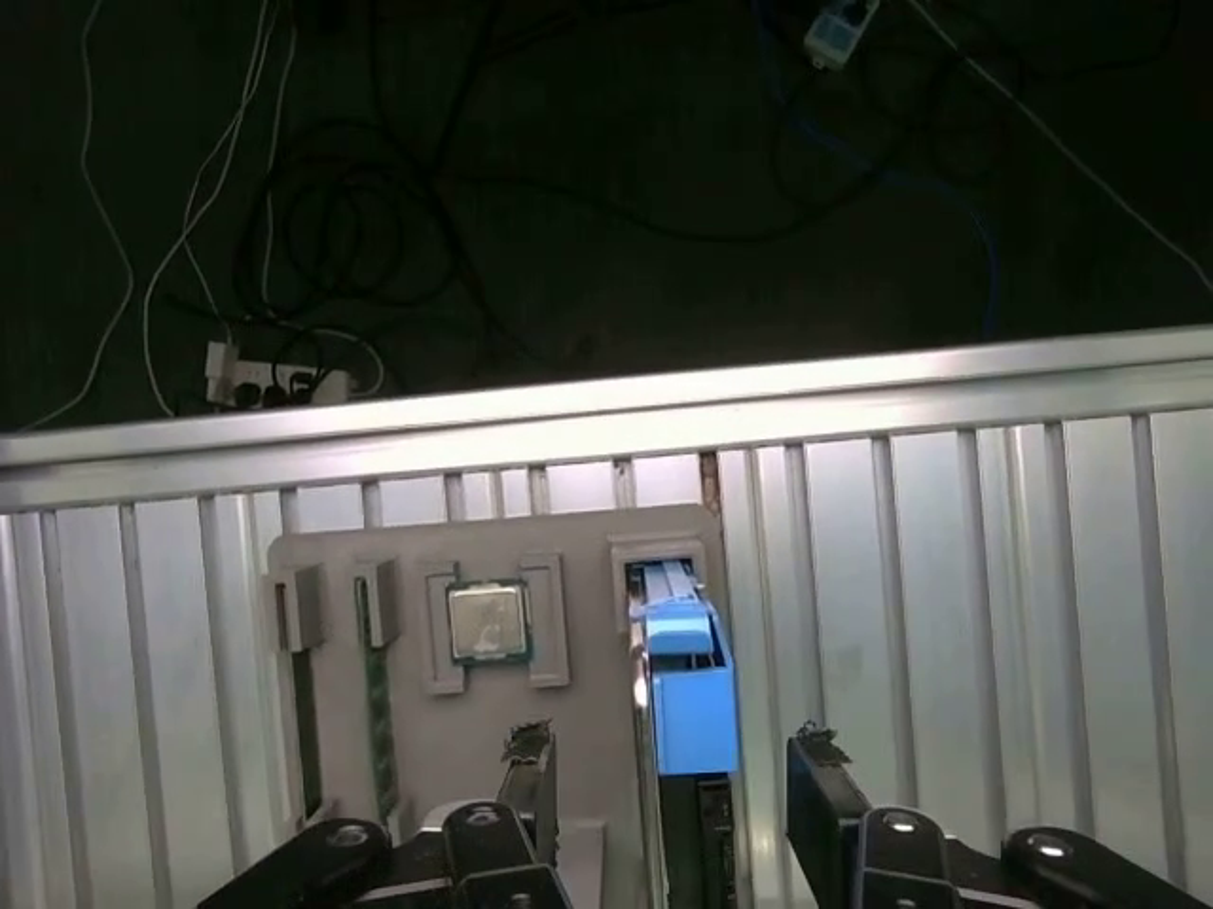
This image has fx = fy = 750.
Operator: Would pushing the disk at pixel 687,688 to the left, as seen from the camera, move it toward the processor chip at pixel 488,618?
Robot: yes
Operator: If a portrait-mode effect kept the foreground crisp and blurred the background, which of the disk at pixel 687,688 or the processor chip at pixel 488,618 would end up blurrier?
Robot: the processor chip
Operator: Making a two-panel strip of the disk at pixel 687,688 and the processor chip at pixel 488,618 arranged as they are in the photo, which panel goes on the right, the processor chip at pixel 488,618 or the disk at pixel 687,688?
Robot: the disk
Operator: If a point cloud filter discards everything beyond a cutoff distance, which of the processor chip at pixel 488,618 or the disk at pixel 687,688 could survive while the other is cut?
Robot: the disk
